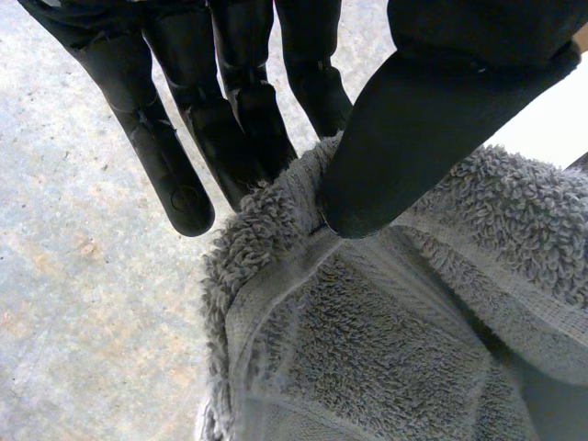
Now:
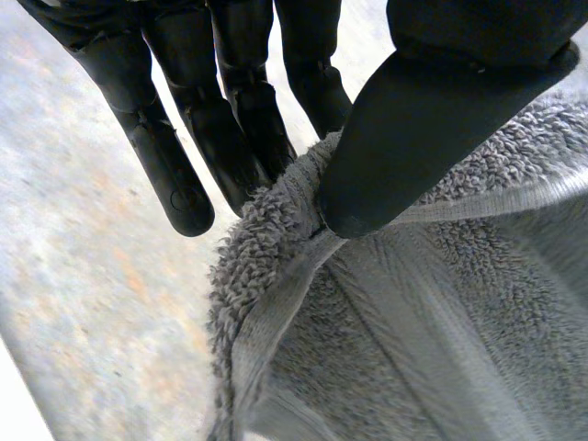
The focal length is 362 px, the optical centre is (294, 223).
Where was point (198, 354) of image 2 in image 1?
[47, 275]
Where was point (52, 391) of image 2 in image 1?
out of view
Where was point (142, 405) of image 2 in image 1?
out of view
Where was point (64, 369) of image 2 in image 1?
out of view
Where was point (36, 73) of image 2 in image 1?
out of view
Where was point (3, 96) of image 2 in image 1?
out of view
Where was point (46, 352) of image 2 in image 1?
out of view
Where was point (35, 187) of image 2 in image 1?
out of view
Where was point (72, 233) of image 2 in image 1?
out of view
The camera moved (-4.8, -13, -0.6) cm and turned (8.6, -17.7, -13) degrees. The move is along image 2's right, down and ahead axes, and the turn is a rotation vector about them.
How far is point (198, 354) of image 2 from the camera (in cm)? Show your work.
Match in image 1: (47, 275)
Lens distortion: small
With the camera's turn undone = (47, 275) rotated by (-8.6, 17.7, 13) degrees = (172, 281)
Parallax in y = 281 - 354 = -73 px
Pixels from centre = 281 - 223 = 58 px
Depth = (focal length × move down - pixels from centre × move ahead) / parallax = (362 × (-13) - 58 × (-0.6)) / (-73) = (-4706 - (-34.8)) / (-73) = -4671.2 / (-73) = 64.0 cm
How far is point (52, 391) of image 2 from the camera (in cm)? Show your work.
Match in image 1: out of view, so can't triangulate
Depth ≈ 58.4 cm
